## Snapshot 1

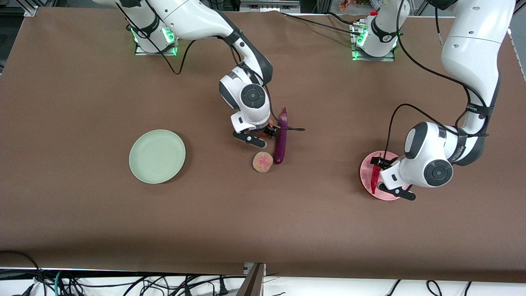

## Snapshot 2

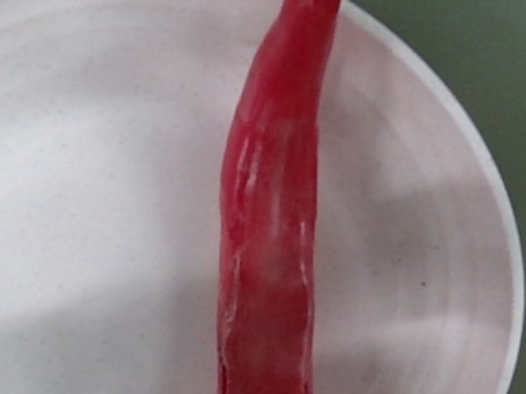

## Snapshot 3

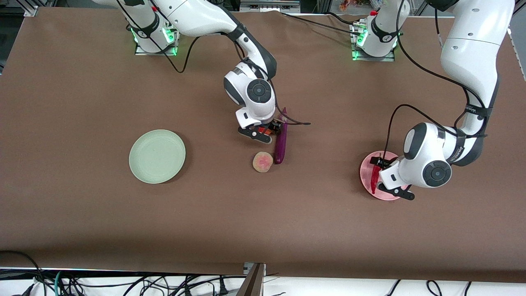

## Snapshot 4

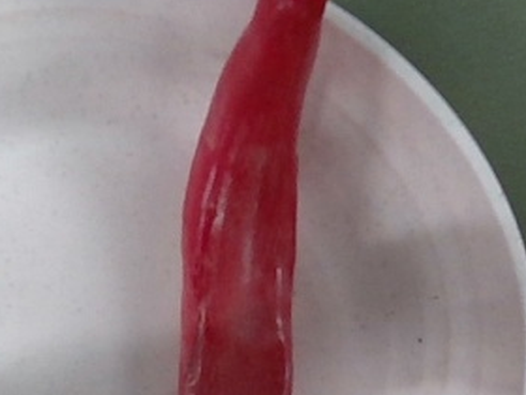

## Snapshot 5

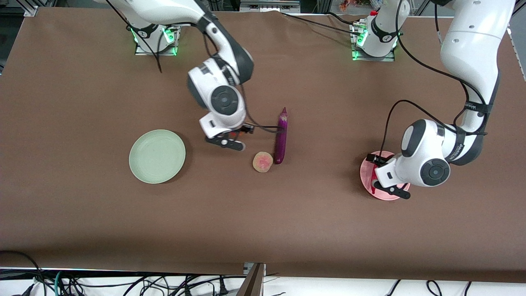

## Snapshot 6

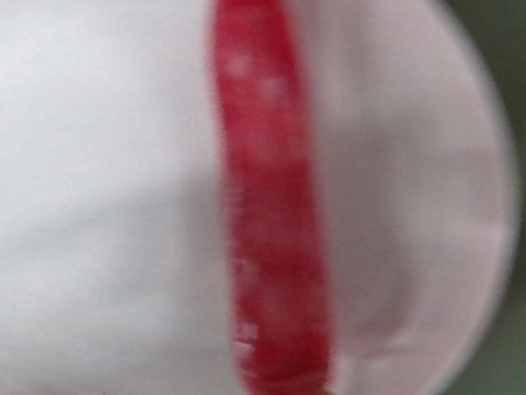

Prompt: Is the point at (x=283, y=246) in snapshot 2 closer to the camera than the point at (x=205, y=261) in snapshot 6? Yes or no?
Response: Yes.

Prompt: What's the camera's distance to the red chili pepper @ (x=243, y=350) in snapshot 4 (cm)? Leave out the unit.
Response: 14.7

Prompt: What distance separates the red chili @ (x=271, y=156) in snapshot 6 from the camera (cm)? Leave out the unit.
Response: 18.1

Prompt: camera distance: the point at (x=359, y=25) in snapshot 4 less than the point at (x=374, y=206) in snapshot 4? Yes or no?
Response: Yes.

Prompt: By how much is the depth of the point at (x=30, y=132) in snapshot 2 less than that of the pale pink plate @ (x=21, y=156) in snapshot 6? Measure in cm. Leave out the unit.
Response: 5.2

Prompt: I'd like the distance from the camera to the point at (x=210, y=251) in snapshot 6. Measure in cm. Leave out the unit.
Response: 22.8

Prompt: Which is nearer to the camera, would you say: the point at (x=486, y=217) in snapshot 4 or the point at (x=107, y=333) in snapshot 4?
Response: point at (x=486, y=217) in snapshot 4

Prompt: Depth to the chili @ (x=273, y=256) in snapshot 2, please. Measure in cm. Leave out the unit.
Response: 15.2

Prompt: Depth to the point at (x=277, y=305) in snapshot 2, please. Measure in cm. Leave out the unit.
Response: 15.7

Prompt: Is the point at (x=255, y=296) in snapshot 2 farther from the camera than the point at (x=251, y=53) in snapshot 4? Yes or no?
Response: Yes.

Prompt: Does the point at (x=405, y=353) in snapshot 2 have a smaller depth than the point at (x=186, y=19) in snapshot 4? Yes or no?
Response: No.

